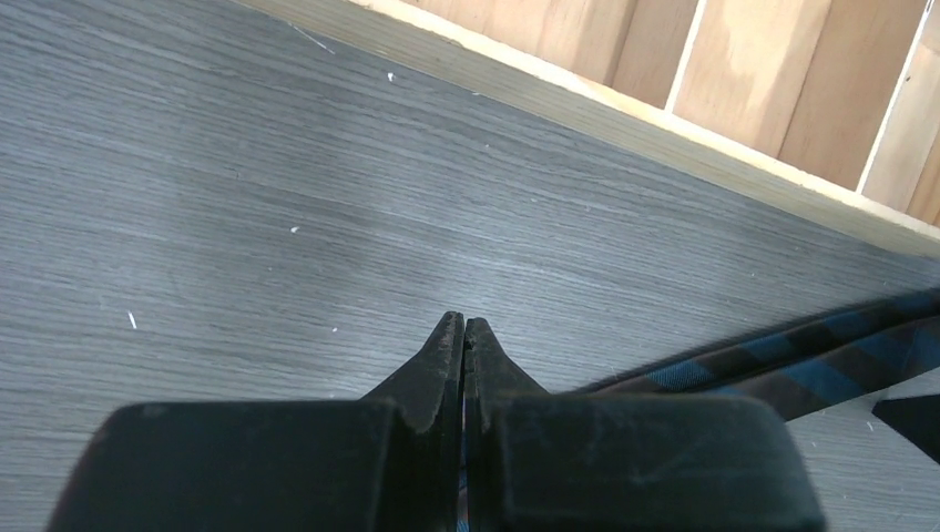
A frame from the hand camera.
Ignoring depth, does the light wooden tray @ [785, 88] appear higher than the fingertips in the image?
Yes

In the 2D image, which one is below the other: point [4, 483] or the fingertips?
Point [4, 483]

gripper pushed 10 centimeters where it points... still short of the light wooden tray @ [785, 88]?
Yes

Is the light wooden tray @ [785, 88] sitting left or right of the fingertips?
Right

